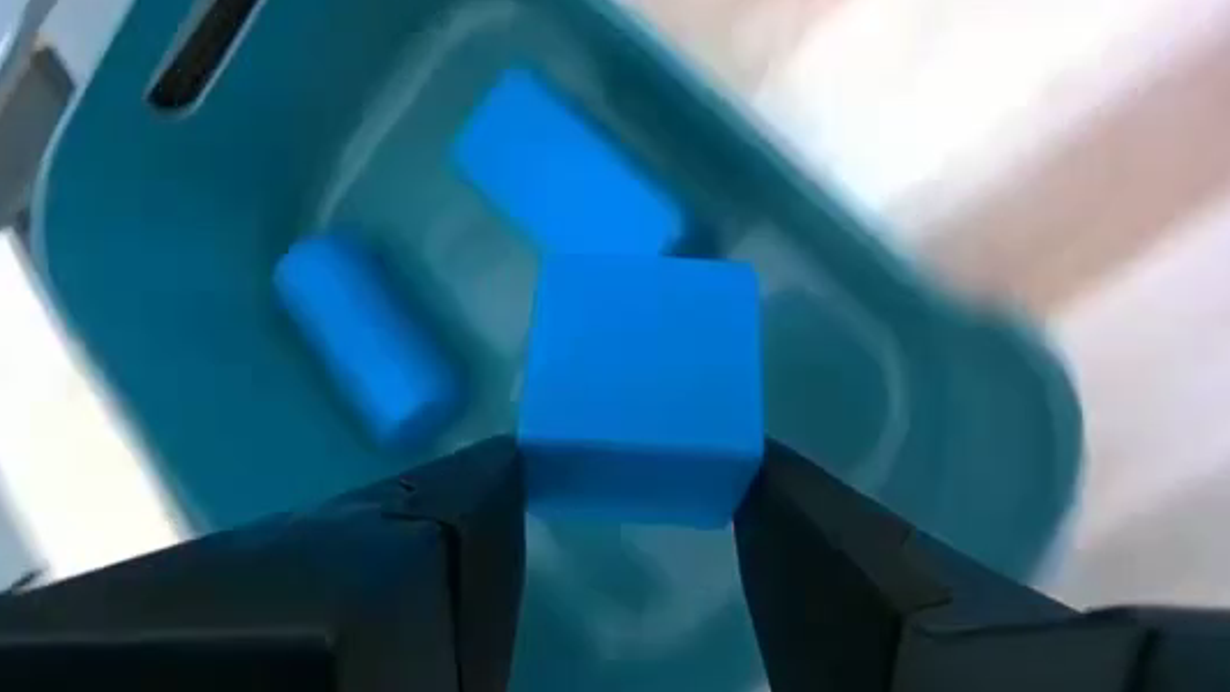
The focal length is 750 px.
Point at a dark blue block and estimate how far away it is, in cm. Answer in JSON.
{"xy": [538, 160], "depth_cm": 19.0}
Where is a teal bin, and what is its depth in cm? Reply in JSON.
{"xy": [282, 148], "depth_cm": 22.0}
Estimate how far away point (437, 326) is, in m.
0.234
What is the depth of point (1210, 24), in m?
0.159
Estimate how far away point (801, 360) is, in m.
0.193
